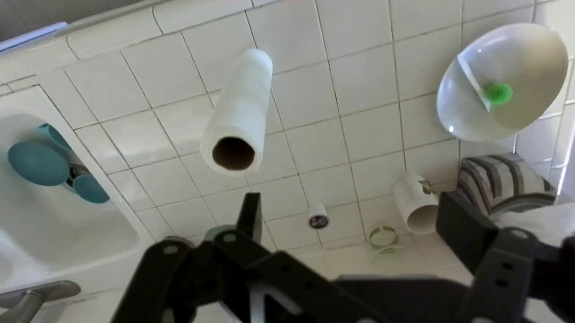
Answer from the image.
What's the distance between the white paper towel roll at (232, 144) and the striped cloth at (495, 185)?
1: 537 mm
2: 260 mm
1
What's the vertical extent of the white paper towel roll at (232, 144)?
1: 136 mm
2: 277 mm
2
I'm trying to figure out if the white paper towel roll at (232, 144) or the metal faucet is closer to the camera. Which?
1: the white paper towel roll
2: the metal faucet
1
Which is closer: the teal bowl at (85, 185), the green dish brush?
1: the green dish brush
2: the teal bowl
1
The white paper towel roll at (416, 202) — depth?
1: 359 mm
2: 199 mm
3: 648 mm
3
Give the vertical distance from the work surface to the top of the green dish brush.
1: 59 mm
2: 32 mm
2
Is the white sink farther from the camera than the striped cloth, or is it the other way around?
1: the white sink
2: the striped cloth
1
